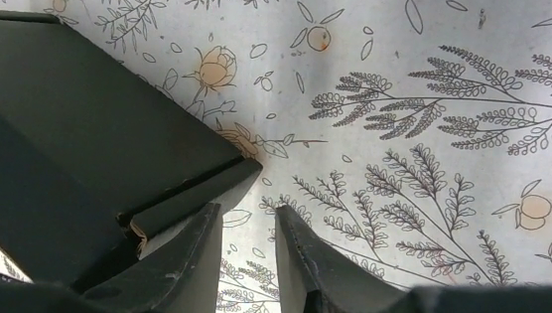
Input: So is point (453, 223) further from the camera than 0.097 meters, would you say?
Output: yes
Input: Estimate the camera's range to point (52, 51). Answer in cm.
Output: 17.4 centimeters
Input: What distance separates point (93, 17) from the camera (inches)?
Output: 7.9 inches
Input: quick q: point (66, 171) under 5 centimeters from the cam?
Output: no
